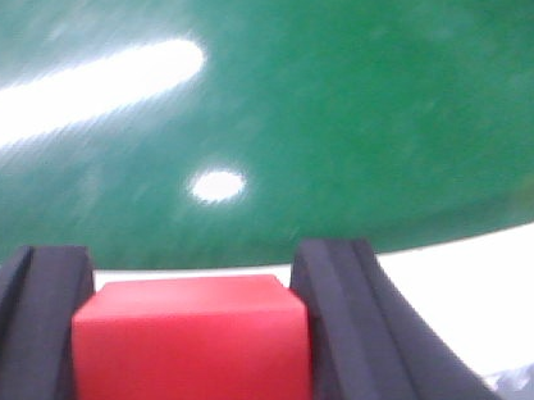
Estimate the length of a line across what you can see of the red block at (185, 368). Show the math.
Physical size: about 3.4 cm
Edge pixels: (74, 368), (309, 368)
Size in pixels = 309 - 74 = 235 px
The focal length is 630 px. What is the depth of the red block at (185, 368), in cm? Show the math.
Distance = focal length * physical size / size in pixels = 630 * 3.4 / 235 = 9.1 cm
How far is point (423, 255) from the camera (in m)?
0.313
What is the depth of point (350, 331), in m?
0.088
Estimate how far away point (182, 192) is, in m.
0.372
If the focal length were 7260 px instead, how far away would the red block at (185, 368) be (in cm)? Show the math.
Distance = focal length * physical size / size in pixels = 7260 * 3.4 / 235 = 105.0 cm
